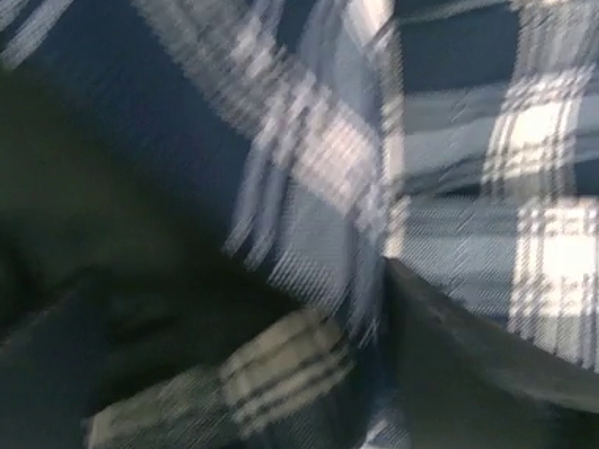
Prompt: camera to the spot at pixel <110, 310> distance pls
Answer in a sentence.
Response: Seen from the camera, the spot at pixel <110, 310> lies at a depth of 14.2 centimeters.

Prompt: Which is closer to where the photo was taken from, the spot at pixel <455, 374> or the spot at pixel <448, 49>? Answer in a sentence.
Response: Checking the spot at pixel <455, 374> against the spot at pixel <448, 49>, the one with less depth is the spot at pixel <455, 374>.

Prompt: dist the spot at pixel <519, 131> to the spot at pixel <571, 83>? Answer in a sentence.
Response: Measured in 3D, the distance from the spot at pixel <519, 131> to the spot at pixel <571, 83> is 2.5 centimeters.

Prompt: From the camera's point of view, is the spot at pixel <571, 83> more than 50 centimeters away? Yes or no?
Response: No

Prompt: Please tell me the depth of the spot at pixel <480, 176> as seen from the camera. Answer in a sentence.
Response: The spot at pixel <480, 176> is at a depth of 21.9 centimeters.

